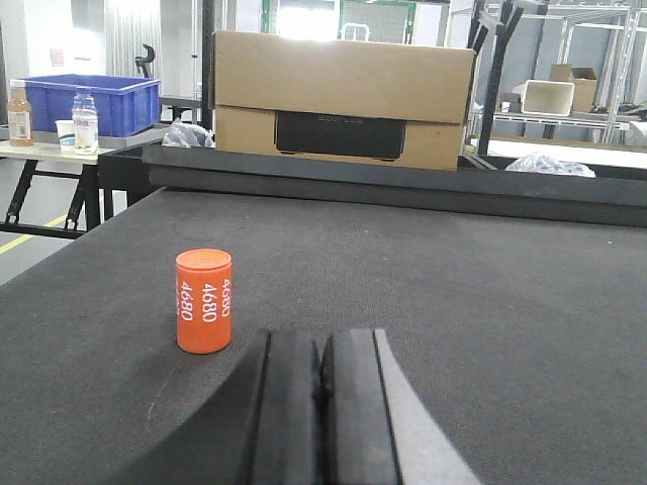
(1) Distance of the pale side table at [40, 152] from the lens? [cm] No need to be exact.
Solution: Roughly 142 centimetres
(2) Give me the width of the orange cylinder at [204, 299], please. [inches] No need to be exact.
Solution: Roughly 2 inches
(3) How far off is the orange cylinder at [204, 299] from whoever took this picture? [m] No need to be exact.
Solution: Roughly 0.41 metres
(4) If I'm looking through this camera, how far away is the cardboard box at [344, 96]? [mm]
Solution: Roughly 908 millimetres
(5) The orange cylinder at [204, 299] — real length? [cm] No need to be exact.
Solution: Roughly 9 centimetres
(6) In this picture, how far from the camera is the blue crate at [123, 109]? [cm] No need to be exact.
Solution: Roughly 153 centimetres
